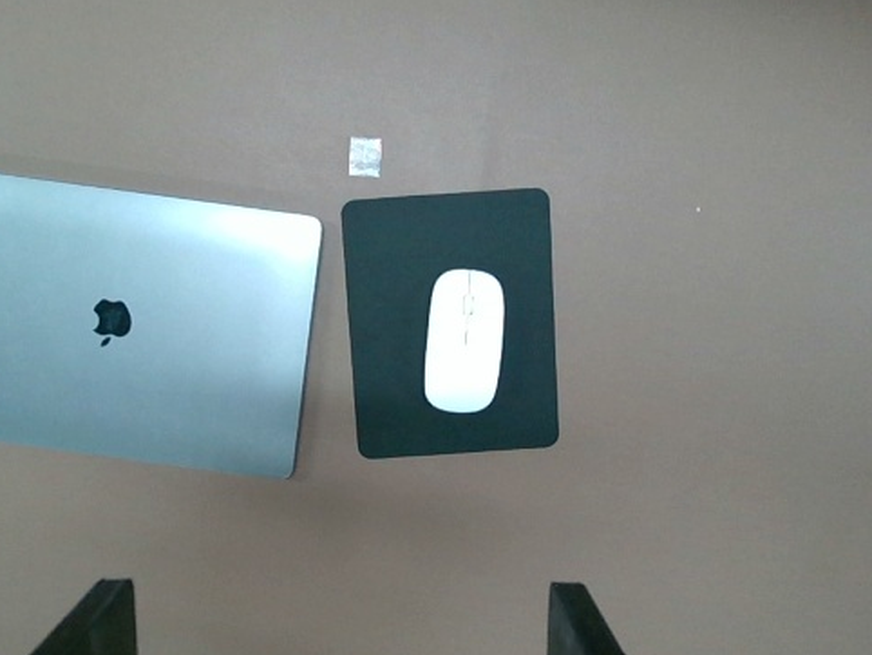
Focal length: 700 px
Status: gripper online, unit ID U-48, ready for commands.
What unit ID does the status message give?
The status message gives the unit ID as U-48.
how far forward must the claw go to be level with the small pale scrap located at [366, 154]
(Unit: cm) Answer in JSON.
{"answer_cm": 39.7}
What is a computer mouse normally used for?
It is used to move the pointer and click on things on a computer screen.
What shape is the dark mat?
Rectangle with rounded corners
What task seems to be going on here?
The gripper seems to be positioned to handle items on a desk, though it isn't holding anything yet.
